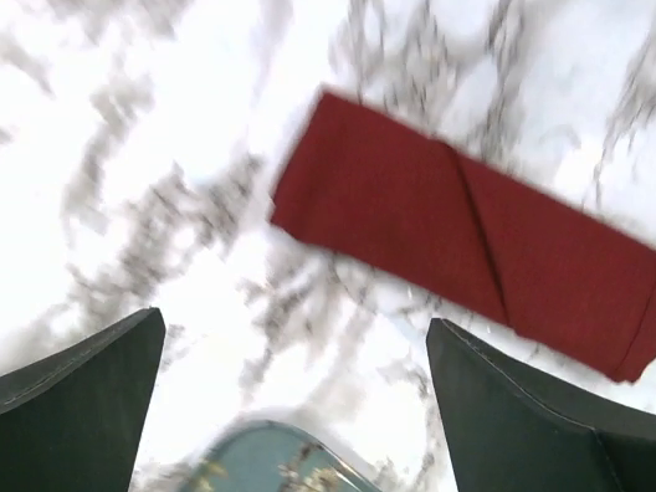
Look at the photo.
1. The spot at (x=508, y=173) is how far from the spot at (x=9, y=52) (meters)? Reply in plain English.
It comes to 0.339 m.
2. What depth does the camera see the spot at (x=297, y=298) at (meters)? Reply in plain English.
It's roughly 0.315 m from the lens.
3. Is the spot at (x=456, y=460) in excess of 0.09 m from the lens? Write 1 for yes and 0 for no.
1
